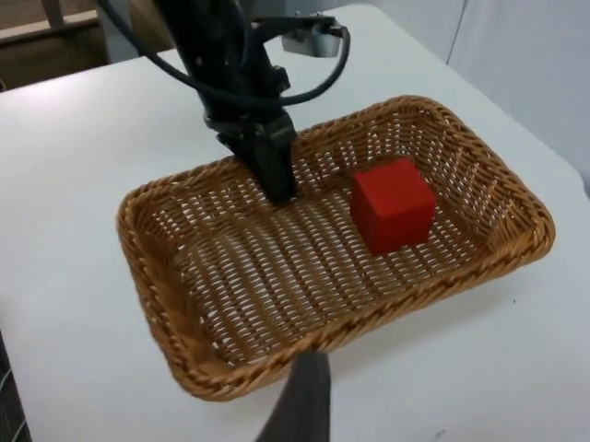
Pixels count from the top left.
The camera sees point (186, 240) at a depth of 0.574 meters.
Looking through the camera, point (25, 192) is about 0.654 meters away.
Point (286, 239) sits 0.585 meters from the camera.
